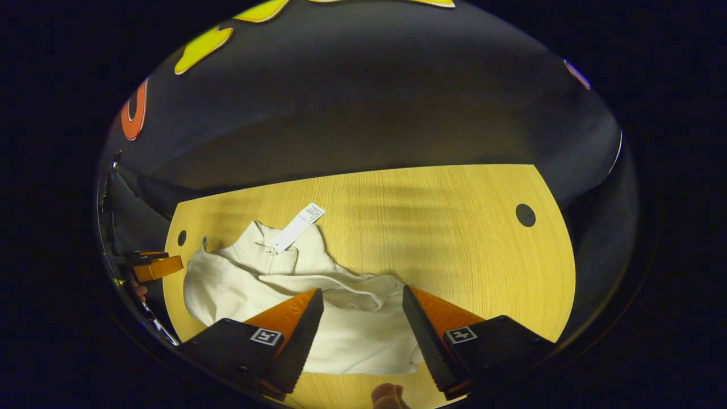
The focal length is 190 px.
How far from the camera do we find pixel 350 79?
176 mm

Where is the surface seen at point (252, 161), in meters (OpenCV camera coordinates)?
(-0.233, -0.113, 0.317)

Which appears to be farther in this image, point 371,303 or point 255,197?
point 255,197

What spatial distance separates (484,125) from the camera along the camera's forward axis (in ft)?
0.767

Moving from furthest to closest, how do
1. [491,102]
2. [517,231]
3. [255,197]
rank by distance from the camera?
[255,197], [517,231], [491,102]

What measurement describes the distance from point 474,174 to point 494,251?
19.5 cm

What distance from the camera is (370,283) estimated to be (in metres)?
0.233

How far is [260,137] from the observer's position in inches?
10.20

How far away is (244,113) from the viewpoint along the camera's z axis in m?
0.202

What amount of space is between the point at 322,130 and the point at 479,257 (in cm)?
34.1

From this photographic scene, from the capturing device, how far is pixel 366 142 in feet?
0.967

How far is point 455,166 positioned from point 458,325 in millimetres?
365

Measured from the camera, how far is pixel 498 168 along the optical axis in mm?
337

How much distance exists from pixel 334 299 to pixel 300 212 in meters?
0.188

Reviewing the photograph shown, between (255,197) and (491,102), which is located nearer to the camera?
(491,102)

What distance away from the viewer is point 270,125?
0.238 meters

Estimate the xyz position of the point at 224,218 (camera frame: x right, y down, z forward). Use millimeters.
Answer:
(-346, 26, 355)

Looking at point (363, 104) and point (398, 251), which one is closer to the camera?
point (363, 104)

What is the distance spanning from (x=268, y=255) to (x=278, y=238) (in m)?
0.040

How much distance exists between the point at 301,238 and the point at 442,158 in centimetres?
32.0

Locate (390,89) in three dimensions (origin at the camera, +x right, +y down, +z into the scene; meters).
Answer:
(0.035, -0.181, 0.192)

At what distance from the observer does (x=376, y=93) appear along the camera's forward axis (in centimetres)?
20.0

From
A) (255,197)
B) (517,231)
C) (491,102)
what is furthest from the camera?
(255,197)
